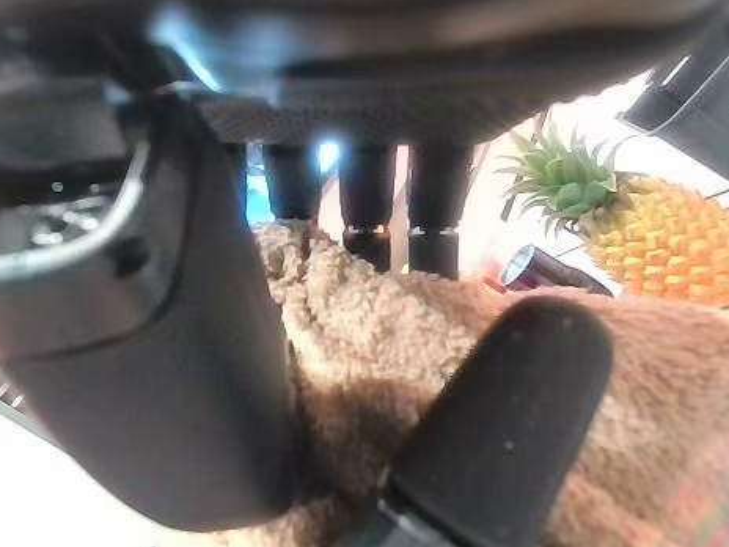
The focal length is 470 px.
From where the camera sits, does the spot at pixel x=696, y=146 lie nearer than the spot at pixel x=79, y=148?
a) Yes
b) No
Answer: b
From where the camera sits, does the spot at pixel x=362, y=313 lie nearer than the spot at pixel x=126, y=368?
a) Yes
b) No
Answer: b
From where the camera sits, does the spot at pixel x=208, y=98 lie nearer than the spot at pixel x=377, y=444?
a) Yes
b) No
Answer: a
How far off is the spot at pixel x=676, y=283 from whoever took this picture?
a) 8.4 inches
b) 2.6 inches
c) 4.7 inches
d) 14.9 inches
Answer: d
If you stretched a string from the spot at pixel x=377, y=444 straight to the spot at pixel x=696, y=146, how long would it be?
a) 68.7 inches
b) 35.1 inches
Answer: b
